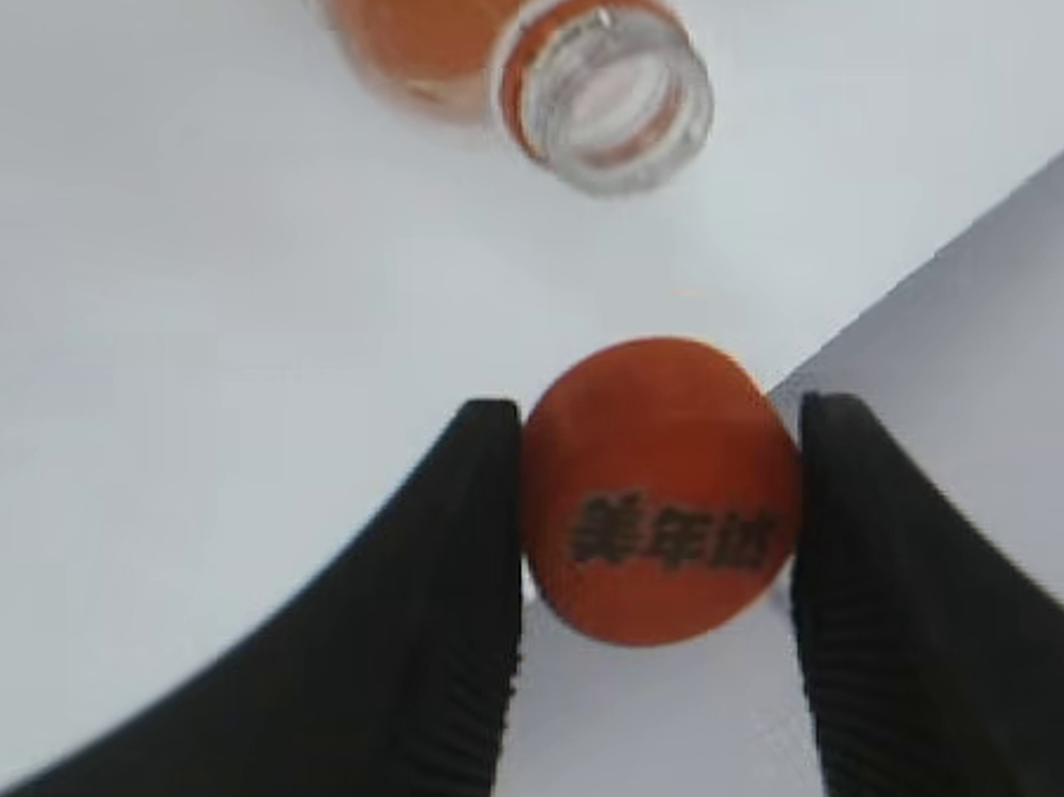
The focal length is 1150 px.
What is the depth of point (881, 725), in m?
0.085
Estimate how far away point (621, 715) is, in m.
0.655
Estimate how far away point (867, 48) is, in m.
0.480
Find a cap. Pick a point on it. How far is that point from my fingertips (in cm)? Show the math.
Where the fingertips would meet: at (664, 494), depth ≈ 12.1 cm
Cap: at (661, 491), depth ≈ 11.0 cm
Ahead = object depth - fingertip depth = 11.0 - 12.1 = -1.1 cm
Right of the fingertips ≈ 0.0 cm
Down from the fingertips ≈ -0.3 cm
Straight-line distance = √(ahead² + right² + down²) = √((-1.1)² + 0.0² + (-0.3)²) = 1.1 cm
